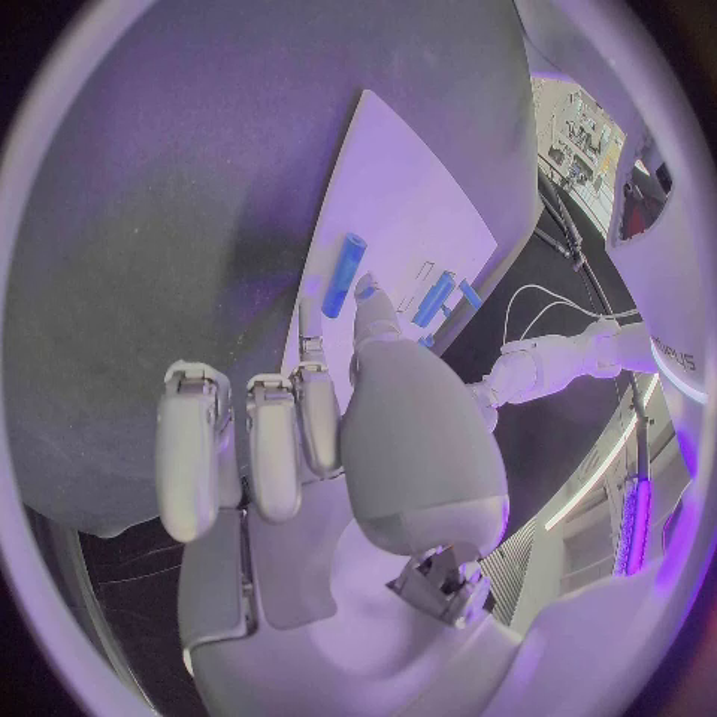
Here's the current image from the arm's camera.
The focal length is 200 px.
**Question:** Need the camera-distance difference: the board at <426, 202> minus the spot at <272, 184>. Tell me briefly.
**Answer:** It's 0.059 meters deeper.

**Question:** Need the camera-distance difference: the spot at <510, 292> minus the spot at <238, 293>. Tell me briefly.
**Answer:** It's 0.512 meters deeper.

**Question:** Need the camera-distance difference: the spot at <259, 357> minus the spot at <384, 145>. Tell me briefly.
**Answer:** It's 0.067 meters deeper.

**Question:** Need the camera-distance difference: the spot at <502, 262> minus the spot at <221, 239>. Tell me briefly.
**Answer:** It's 0.372 meters deeper.

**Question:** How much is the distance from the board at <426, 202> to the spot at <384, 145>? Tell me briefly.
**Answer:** About 0.064 meters, straight-line.

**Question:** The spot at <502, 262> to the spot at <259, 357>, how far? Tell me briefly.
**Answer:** That's roughly 0.623 meters.

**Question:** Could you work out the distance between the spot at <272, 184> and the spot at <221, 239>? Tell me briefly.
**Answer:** Looks like 0.032 meters.

